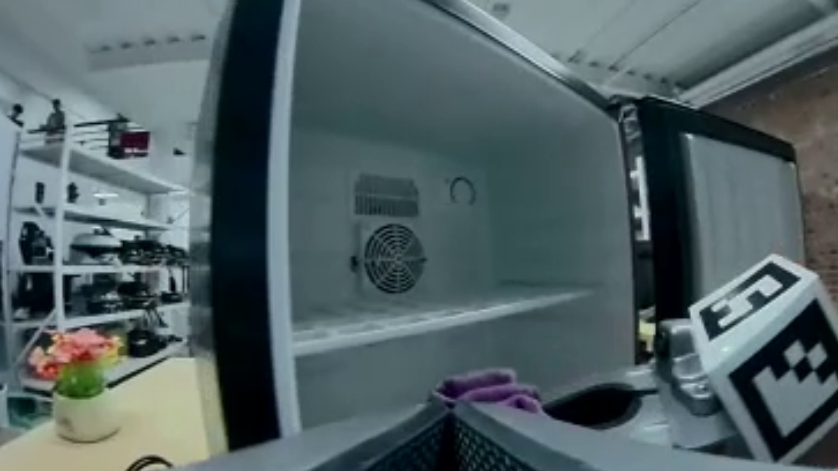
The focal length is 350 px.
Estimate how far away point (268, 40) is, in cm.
12.8
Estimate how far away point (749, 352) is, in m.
0.112
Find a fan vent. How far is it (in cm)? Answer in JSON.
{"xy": [391, 252], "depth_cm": 39.8}
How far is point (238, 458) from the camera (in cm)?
7.0
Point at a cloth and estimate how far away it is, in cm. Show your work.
Position in the image: (499, 389)
Endpoints: (443, 382), (539, 393)
Apparent size = √((539 - 443)² + (393 - 382)²) = 97 px
True size ≈ 5.9 cm
Depth = focal length · true size / apparent size = 350 · 5.9 / 97 = 21.3 cm
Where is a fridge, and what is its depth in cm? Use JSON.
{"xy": [421, 204], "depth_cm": 44.4}
